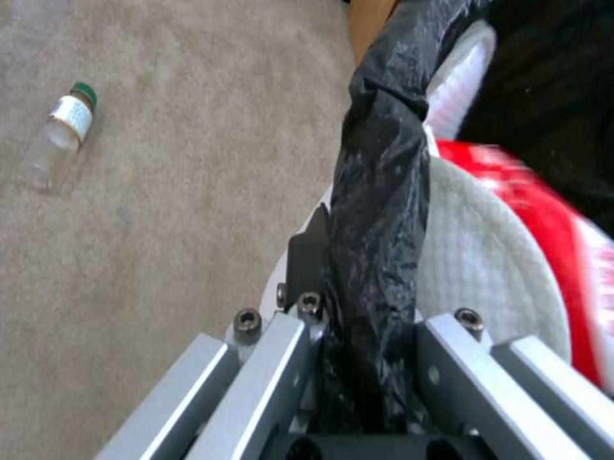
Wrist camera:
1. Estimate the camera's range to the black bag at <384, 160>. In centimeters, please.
9.9 centimeters.
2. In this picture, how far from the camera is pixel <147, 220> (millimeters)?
540 millimeters.
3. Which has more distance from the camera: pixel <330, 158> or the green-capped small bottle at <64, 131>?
Pixel <330, 158>.
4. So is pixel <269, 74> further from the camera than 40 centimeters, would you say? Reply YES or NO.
YES.
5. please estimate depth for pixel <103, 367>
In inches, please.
16.9 inches.
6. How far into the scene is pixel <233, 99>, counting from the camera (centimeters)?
74.1 centimeters.
